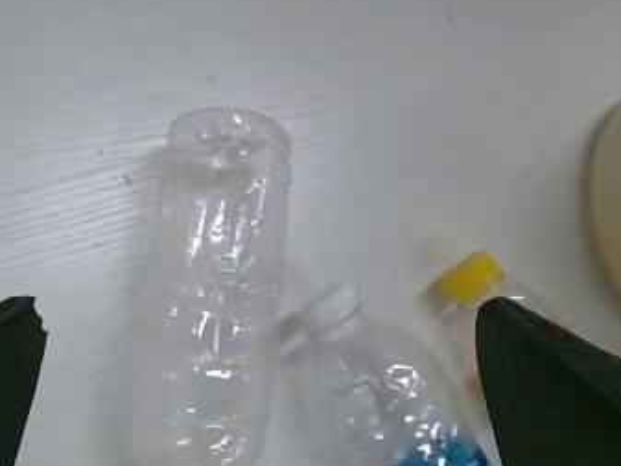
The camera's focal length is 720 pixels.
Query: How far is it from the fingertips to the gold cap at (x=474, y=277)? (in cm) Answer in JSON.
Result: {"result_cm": 28.0}
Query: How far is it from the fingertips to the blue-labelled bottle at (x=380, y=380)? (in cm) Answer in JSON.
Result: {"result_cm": 24.1}
